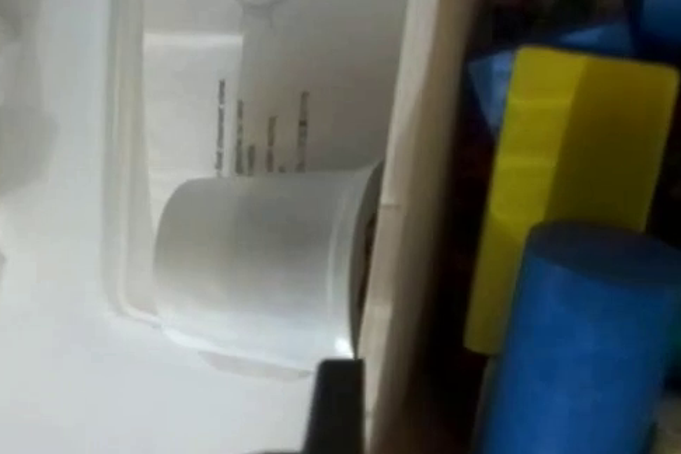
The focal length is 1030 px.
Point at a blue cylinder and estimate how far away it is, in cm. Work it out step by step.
Position in the image: (604, 280)
Opposite edges: (492, 382), (652, 423)
Size in the image = √((652 - 492)² + (423 - 382)²) = 165 px
True size ≈ 2.9 cm
Depth = focal length × true size / size in the image = 1030 × 2.9 / 165 = 18.1 cm
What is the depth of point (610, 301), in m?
0.167
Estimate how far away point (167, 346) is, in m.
0.267
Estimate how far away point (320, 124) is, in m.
0.229
